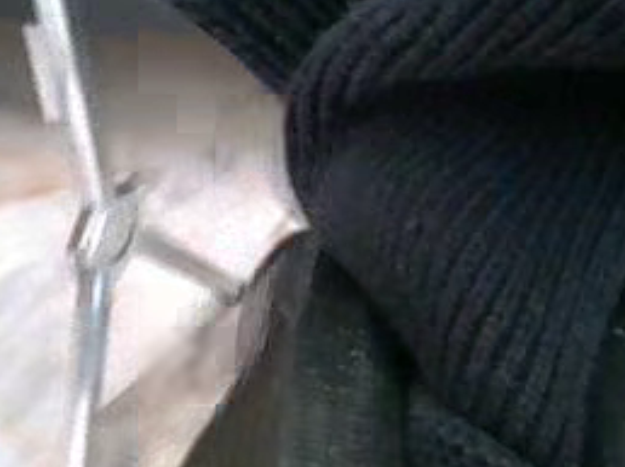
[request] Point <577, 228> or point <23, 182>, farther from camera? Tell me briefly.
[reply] Point <23, 182> is deeper.
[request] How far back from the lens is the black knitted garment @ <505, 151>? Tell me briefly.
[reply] 64 millimeters.
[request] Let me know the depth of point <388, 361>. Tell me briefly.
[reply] Point <388, 361> sits about 64 millimeters away.
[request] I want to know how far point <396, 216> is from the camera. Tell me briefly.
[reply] I'd say 65 millimeters.
